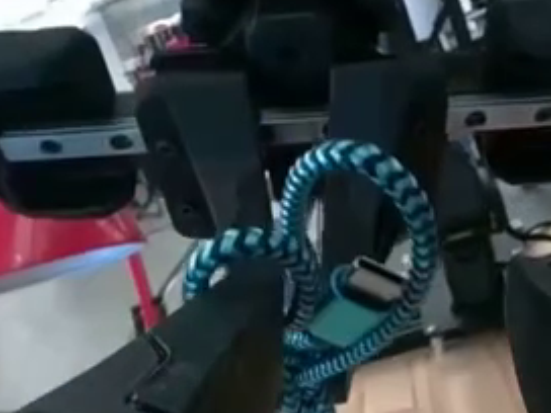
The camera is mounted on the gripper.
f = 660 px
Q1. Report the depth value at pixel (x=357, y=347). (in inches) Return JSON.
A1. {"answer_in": 5.0}

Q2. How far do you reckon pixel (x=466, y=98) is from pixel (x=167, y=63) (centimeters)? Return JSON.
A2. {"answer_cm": 8.0}

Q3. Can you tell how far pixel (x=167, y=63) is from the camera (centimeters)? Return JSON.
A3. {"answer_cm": 17.0}

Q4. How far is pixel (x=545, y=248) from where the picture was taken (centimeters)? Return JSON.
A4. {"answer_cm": 70.5}

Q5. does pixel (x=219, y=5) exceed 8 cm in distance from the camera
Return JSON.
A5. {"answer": true}

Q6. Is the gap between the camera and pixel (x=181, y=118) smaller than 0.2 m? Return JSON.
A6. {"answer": true}

